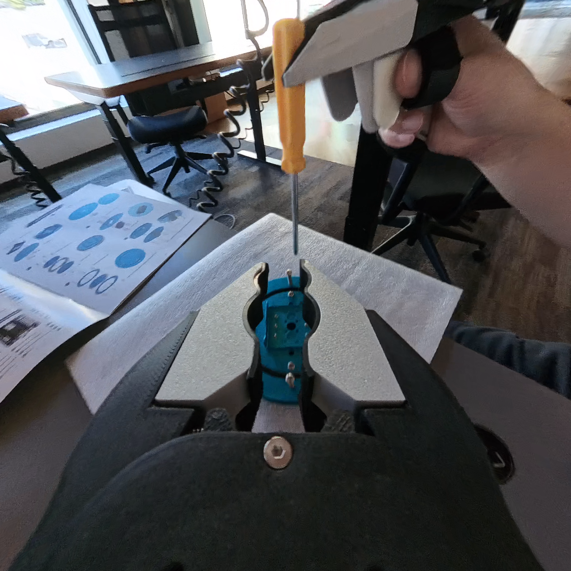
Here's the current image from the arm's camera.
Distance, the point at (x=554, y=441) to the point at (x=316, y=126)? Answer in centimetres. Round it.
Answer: 308
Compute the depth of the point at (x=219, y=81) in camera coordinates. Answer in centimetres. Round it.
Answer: 128
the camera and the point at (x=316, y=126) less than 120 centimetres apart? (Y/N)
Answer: N
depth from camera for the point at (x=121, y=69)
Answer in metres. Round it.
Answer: 1.17
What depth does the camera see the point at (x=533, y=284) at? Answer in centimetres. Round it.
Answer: 109
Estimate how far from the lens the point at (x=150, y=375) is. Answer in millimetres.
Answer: 71
